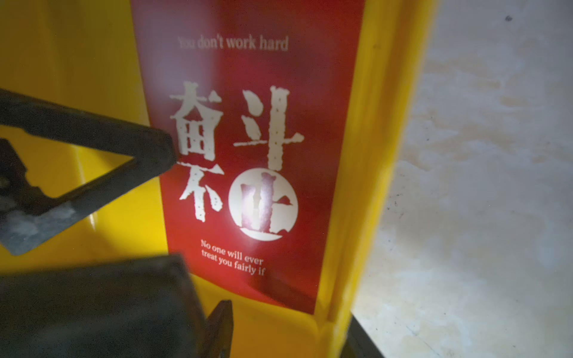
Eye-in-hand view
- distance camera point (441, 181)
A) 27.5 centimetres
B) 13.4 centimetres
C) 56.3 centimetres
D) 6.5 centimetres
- B) 13.4 centimetres
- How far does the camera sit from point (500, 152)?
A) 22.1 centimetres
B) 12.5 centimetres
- B) 12.5 centimetres
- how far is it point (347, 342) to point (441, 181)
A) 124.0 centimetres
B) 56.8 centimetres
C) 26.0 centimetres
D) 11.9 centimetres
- D) 11.9 centimetres
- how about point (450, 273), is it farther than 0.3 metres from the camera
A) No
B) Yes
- A) No
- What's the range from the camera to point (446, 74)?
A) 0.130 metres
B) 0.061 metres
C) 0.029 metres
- A) 0.130 metres
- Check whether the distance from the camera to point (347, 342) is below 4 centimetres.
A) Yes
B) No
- B) No
